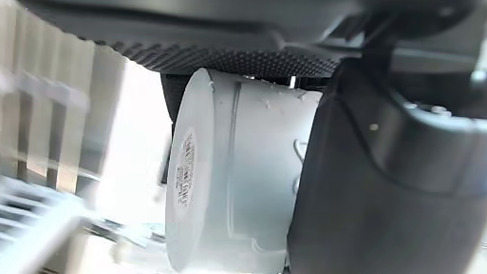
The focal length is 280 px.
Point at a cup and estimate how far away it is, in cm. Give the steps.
Location: (229, 175)
Edges: (212, 271), (254, 80)
Apparent span = √((254 − 212)² + (271 − 80)²) = 196 px
True span ≈ 5.1 cm
Depth = focal length × true span / apparent span = 280 × 5.1 / 196 = 7.3 cm
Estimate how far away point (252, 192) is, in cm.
6.9
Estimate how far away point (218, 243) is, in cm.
7.1
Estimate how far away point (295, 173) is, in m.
0.069
